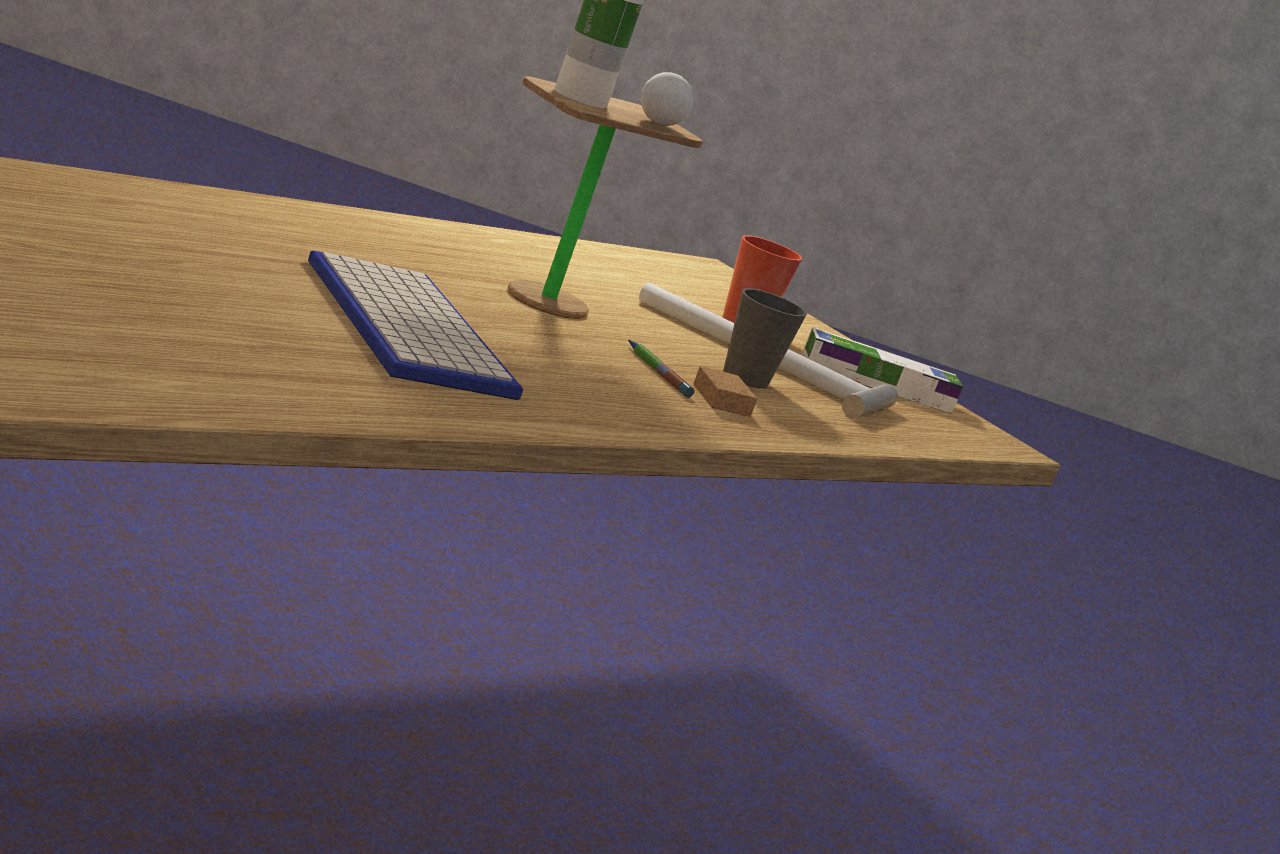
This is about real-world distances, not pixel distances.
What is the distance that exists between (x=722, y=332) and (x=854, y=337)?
10.478 feet

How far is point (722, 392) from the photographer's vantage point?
6.333 ft

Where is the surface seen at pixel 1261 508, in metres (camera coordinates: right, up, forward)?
(1.680, -0.220, 5.096)

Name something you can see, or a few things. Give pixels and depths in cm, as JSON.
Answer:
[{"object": "box", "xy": [725, 391], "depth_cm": 193.1}, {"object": "marker", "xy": [662, 369], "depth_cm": 197.3}]

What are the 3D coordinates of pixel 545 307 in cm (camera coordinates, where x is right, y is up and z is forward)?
(-10.3, 13.0, 205.3)

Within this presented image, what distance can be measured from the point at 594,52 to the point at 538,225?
3.313 m

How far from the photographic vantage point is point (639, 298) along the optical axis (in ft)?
7.333

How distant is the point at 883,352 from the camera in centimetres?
226.7

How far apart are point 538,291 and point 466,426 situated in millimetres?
497

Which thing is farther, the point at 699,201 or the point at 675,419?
the point at 699,201

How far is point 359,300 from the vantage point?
5.912 ft

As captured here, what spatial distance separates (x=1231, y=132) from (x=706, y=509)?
2428 mm

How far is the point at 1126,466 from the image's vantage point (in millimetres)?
5014

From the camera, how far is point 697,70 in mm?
5143

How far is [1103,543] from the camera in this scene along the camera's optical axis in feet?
13.959

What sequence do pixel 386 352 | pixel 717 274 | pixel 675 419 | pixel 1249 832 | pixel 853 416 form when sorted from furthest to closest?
1. pixel 1249 832
2. pixel 717 274
3. pixel 853 416
4. pixel 675 419
5. pixel 386 352

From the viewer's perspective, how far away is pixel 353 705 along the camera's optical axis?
2395mm
